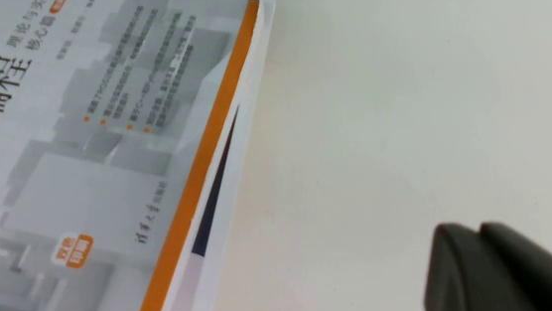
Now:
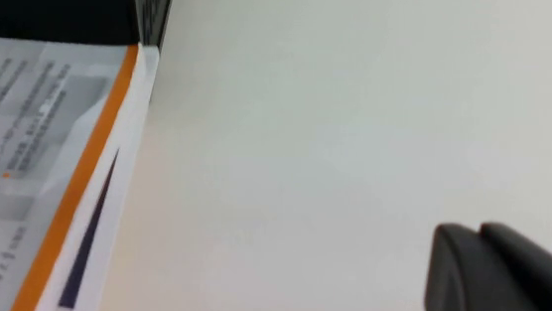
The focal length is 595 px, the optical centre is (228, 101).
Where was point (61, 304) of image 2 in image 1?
[194, 251]
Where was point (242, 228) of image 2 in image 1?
[345, 177]
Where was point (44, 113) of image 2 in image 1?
[174, 68]
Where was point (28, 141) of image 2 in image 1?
[163, 97]
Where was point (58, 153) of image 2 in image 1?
[188, 111]
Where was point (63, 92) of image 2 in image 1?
[190, 47]
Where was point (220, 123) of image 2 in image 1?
[329, 66]
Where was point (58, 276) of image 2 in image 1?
[193, 229]
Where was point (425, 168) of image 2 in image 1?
[531, 131]
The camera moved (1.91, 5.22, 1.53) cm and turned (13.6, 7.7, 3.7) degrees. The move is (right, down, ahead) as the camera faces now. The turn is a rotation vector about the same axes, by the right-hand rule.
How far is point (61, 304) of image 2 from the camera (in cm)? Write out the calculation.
In image 1: (194, 251)
Lens distortion: small
With the camera's turn undone = (194, 251) rotated by (-13.6, -7.7, -3.7) degrees = (121, 423)
Disparity in y = 423 - 304 = 119 px
Pixels from centre = 423 - 101 = 322 px
Depth = (focal length · move down - pixels from centre · move ahead) / disparity = (595 · 5.22 - 322 · 1.53) / 119 = (3105.9 - 492.66) / 119 = 2613.24 / 119 = 22.0 cm
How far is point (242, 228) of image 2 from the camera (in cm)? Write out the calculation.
In image 1: (345, 177)
Lens distortion: small
With the camera's turn undone = (345, 177) rotated by (-13.6, -7.7, -3.7) degrees = (277, 320)
Disparity in y = 320 - 228 = 92 px
Pixels from centre = 320 - 101 = 219 px
Depth = (focal length · move down - pixels from centre · move ahead) / disparity = (595 · 5.22 - 219 · 1.53) / 92 = (3105.9 - 335.07) / 92 = 2770.83 / 92 = 30.1 cm
